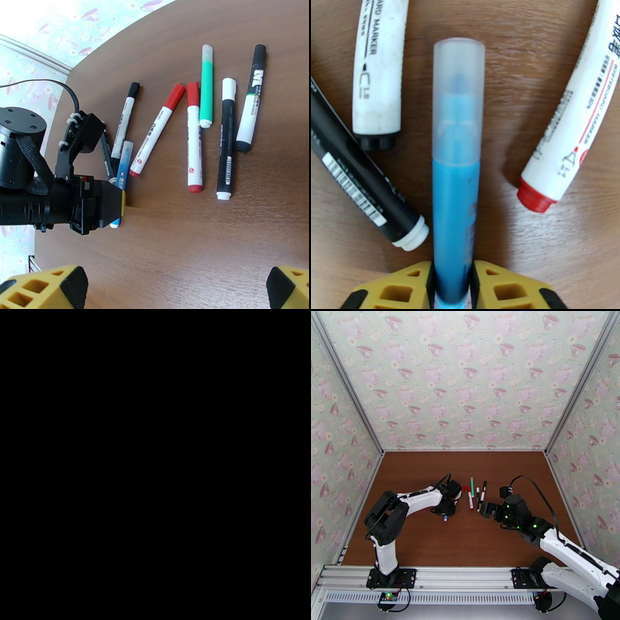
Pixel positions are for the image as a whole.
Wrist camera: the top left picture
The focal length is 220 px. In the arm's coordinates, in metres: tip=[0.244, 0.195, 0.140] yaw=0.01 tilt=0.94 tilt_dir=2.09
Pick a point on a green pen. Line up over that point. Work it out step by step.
Green pen: at (206, 86)
Going straight down, the gripper lands at: (257, 252)
Offset right in the picture ~ -0.037 m
Offset up in the picture ~ 0.198 m
Picture right, in the arm's axes = (cos(yaw), sin(yaw)) = (cos(0.01), sin(0.01)) = (1.000, 0.010)
Picture up, in the arm's axes = (-sin(yaw), cos(yaw)) = (-0.010, 1.000)
Move = offset right * picture right + offset up * picture up = -0.037 * (1.000, 0.010) + 0.198 * (-0.010, 1.000) = (-0.039, 0.198) m
Goal = tip + move = (0.244, 0.195) + (-0.039, 0.198) = (0.205, 0.393) m
Length of the move = sqrt((-0.039)**2 + 0.198**2) = 0.202 m
Lined up before moving (within 0.02 m)? 0.202 >= 0.02, so no
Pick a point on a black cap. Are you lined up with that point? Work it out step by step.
Black cap: at (259, 51)
Going straight down, the gripper lands at: (257, 252)
Offset right in the picture ~ 0.043 m
Offset up in the picture ~ 0.227 m
Picture right, in the arm's axes = (cos(yaw), sin(yaw)) = (cos(0.01), sin(0.01)) = (1.000, 0.010)
Picture up, in the arm's axes = (-sin(yaw), cos(yaw)) = (-0.010, 1.000)
Move = offset right * picture right + offset up * picture up = 0.043 * (1.000, 0.010) + 0.227 * (-0.010, 1.000) = (0.041, 0.227) m
Goal = tip + move = (0.244, 0.195) + (0.041, 0.227) = (0.285, 0.422) m
Length of the move = sqrt(0.041**2 + 0.227**2) = 0.231 m
Lined up (within 0.02 m)? 0.231 >= 0.02, so no
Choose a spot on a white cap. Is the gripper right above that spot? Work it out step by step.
White cap: at (229, 89)
Going straight down, the gripper lands at: (257, 252)
Offset right in the picture ~ -0.007 m
Offset up in the picture ~ 0.182 m
Picture right, in the arm's axes = (cos(yaw), sin(yaw)) = (cos(0.01), sin(0.01)) = (1.000, 0.010)
Picture up, in the arm's axes = (-sin(yaw), cos(yaw)) = (-0.010, 1.000)
Move = offset right * picture right + offset up * picture up = -0.007 * (1.000, 0.010) + 0.182 * (-0.010, 1.000) = (-0.009, 0.182) m
Goal = tip + move = (0.244, 0.195) + (-0.009, 0.182) = (0.235, 0.377) m
Length of the move = sqrt((-0.009)**2 + 0.182**2) = 0.182 m
Lined up (within 0.02 m)? 0.182 >= 0.02, so no
